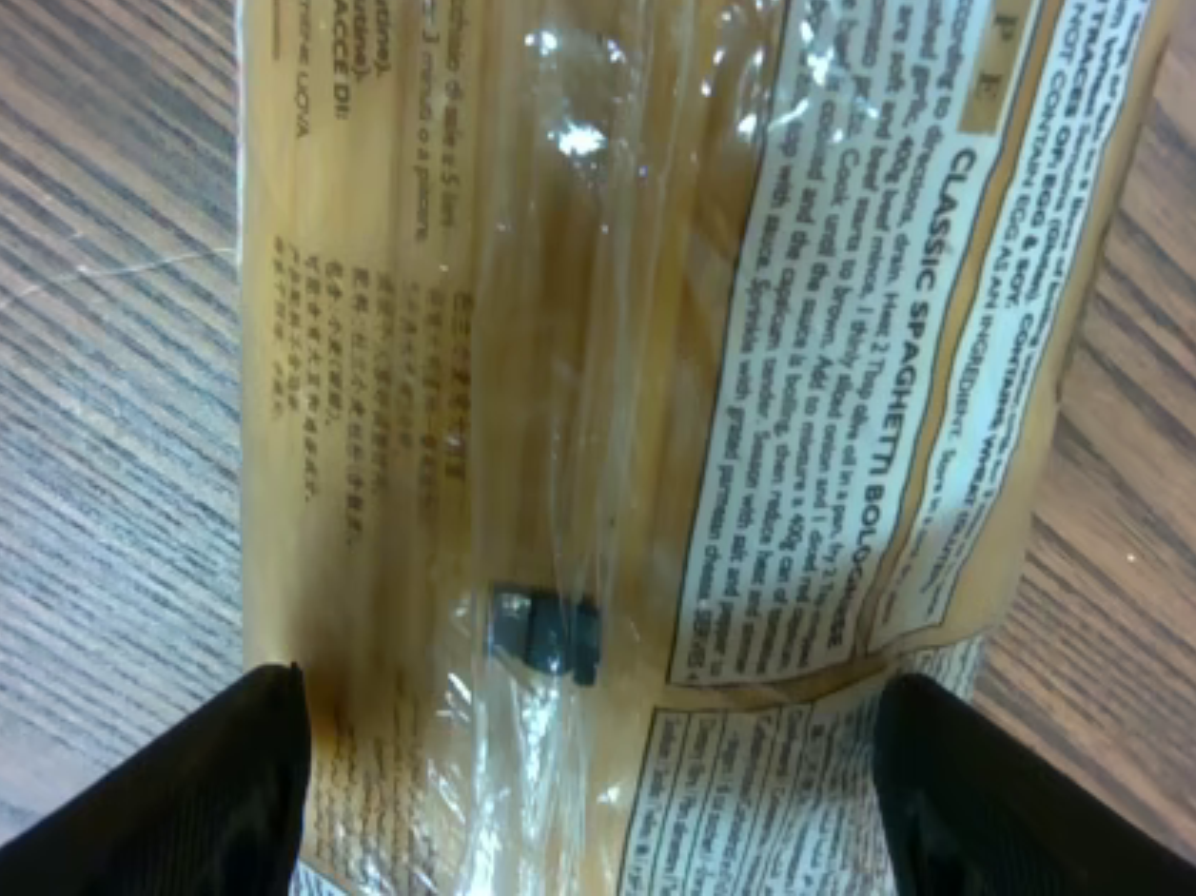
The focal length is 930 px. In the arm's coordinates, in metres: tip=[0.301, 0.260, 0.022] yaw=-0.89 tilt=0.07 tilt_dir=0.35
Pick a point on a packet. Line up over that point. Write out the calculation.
Packet: at (686, 124)
Spot straight below the gripper: (597, 718)
Error right in the picture ≈ 0.007 m
Error up in the picture ≈ 0.059 m
Picture right, in the arm's axes = (cos(yaw), sin(yaw)) = (cos(-0.89), sin(-0.89)) = (0.629, -0.777)
Picture up, in the arm's axes = (-sin(yaw), cos(yaw)) = (0.777, 0.629)
Move = error right × picture right + error up × picture up = 0.007 × (0.629, -0.777) + 0.059 × (0.777, 0.629) = (0.050, 0.032) m
New position = tip + move = (0.301, 0.260) + (0.050, 0.032) = (0.351, 0.292) m
Length of the move = √(0.050² + 0.032²) = 0.059 m
Lined up before moving (within 0.02 m)? 0.059 ≥ 0.02, so no
